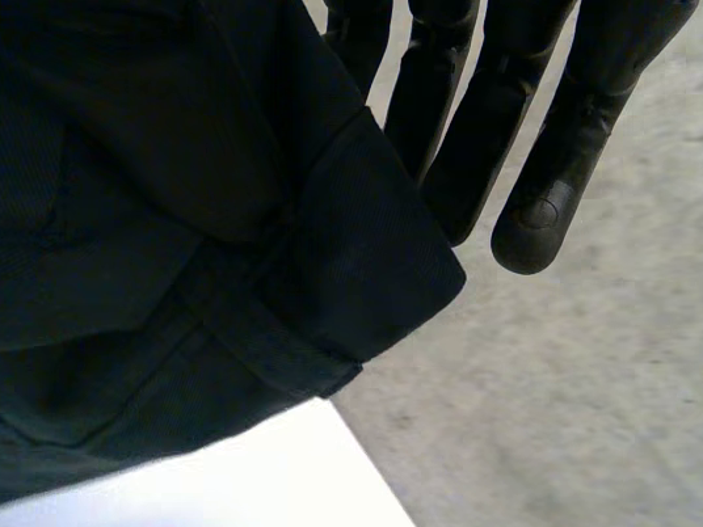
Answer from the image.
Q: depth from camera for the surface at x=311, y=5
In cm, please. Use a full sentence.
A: Along the camera's viewing axis, the surface at x=311, y=5 is 81.1 cm out.
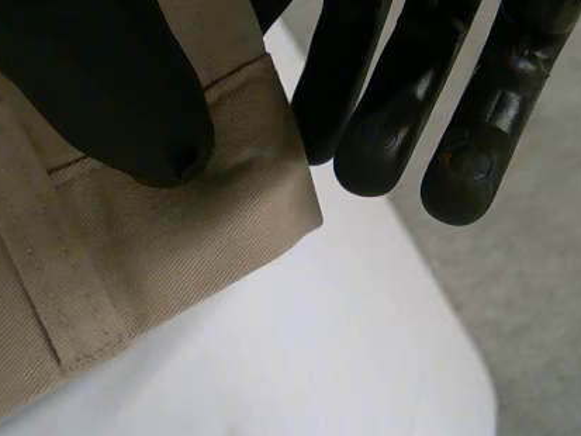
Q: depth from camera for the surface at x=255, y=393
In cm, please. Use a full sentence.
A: Along the camera's viewing axis, the surface at x=255, y=393 is 28.3 cm out.
